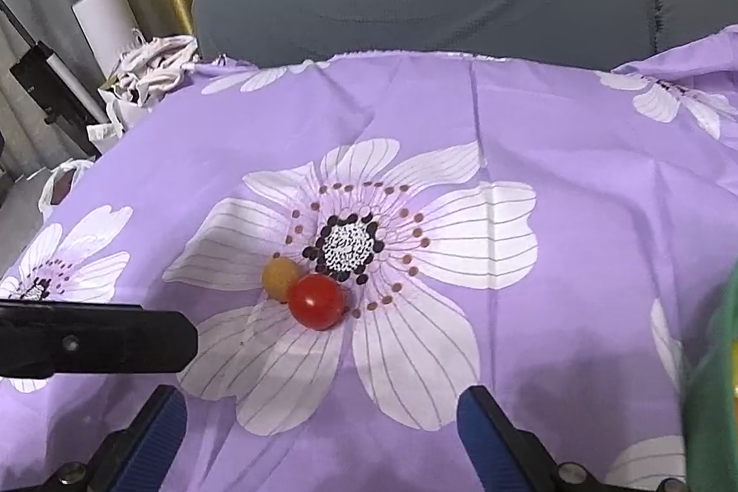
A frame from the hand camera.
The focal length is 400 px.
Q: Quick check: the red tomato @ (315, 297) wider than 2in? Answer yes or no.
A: No.
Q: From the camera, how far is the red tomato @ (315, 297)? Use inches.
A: 8.9in.
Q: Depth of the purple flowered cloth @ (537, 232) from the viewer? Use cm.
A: 21.3cm.
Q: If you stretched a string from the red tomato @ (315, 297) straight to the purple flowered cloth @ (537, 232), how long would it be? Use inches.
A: 5.4in.
